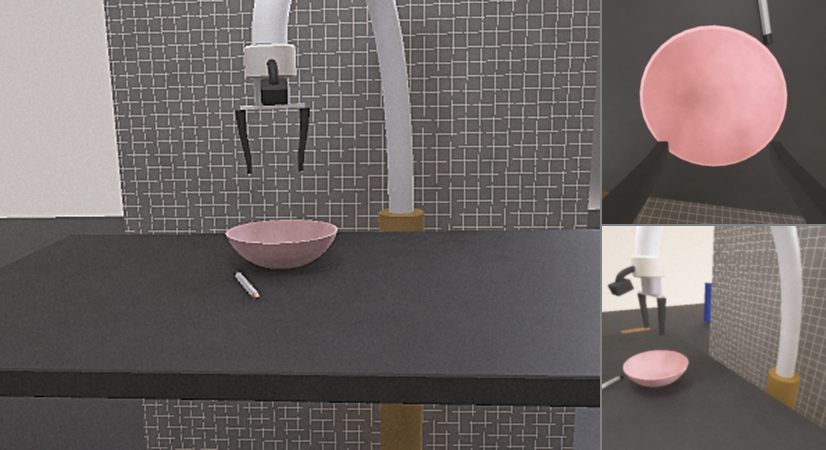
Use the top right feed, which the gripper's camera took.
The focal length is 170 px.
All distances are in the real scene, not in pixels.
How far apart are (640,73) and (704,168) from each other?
180mm

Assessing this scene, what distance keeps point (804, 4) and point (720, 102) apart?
0.524 ft

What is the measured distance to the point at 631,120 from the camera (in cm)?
26.9

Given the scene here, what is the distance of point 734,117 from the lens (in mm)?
257

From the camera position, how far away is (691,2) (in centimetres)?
21.1

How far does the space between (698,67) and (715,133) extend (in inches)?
3.86

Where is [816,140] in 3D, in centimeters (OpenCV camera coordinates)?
(16.5, 4.7, 27.4)

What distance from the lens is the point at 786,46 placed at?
0.225 metres

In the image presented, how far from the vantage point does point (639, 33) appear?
0.225m

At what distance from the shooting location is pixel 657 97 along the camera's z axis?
22.4 cm

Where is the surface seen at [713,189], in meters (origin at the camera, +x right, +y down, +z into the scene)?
(0.000, 0.140, 0.314)

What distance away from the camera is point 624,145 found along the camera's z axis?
28.5cm

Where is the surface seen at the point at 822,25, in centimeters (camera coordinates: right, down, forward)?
(13.7, -10.9, 21.5)

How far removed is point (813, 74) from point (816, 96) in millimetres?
34

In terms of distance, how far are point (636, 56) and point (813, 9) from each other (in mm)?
234

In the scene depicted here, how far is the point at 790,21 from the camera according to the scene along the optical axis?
8.46 inches

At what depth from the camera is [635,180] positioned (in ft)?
0.271
